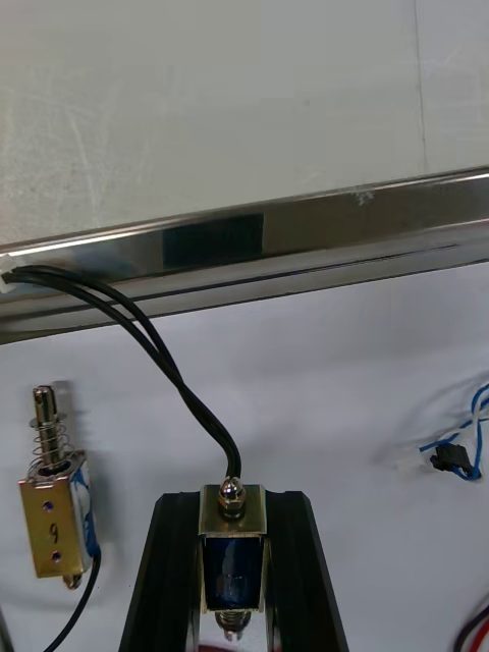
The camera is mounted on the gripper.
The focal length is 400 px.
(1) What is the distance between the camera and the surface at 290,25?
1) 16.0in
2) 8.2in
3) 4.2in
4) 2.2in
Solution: 3)
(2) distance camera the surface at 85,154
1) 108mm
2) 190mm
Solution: 1)
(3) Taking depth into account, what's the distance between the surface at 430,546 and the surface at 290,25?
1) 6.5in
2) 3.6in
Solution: 1)
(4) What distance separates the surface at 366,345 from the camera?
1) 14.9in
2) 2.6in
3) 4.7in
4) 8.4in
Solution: 3)
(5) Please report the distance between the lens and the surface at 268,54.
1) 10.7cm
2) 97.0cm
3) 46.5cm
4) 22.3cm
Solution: 1)
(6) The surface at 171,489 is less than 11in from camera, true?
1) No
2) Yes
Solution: 2)
